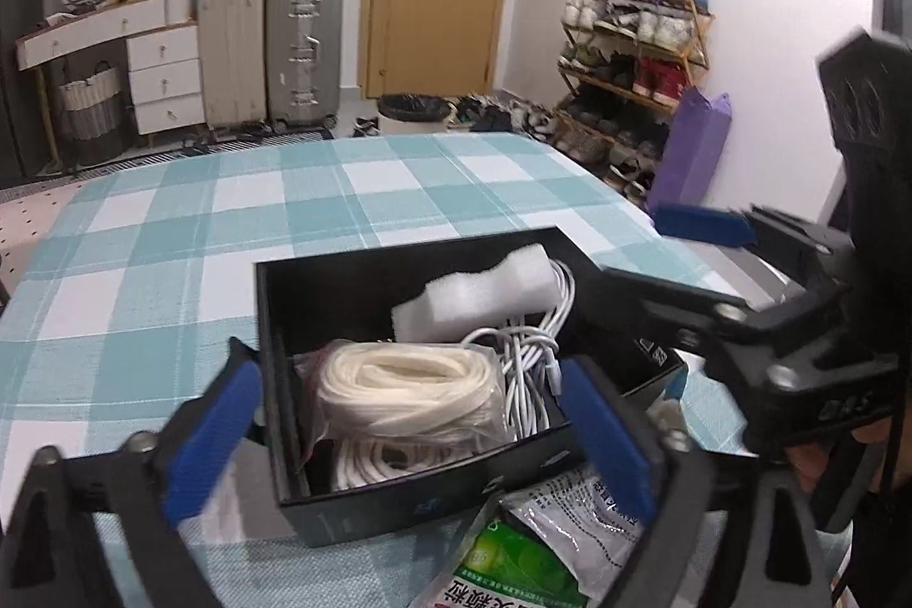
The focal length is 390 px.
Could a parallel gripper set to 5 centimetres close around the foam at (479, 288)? Yes.
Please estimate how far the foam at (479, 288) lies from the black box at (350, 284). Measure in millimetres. 66
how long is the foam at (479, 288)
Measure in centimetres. 9.3
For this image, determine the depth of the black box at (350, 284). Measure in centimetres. 20.1
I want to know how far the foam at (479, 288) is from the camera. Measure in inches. 7.5
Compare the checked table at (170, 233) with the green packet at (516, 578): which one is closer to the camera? green packet
